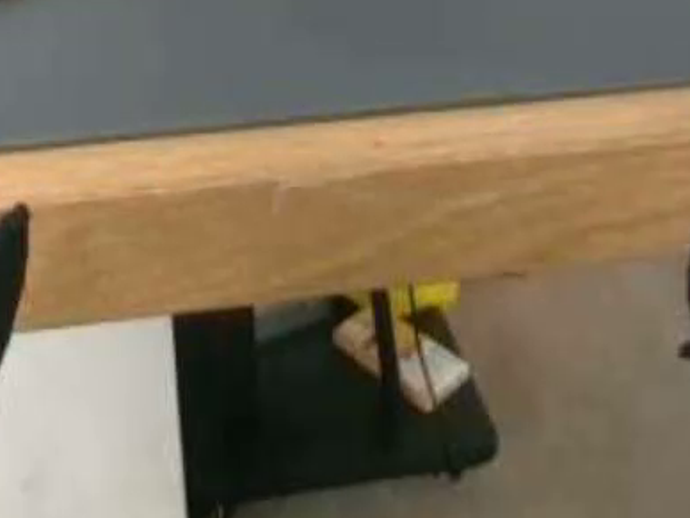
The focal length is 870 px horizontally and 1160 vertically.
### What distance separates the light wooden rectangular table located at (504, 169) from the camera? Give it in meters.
0.198 m

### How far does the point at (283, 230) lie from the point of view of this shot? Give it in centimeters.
19.1 cm

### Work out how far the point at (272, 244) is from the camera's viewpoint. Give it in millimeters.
192 mm

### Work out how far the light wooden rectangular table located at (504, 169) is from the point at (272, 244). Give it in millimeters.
53 mm

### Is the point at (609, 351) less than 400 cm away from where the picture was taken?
Yes

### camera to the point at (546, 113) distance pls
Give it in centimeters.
20.8 cm

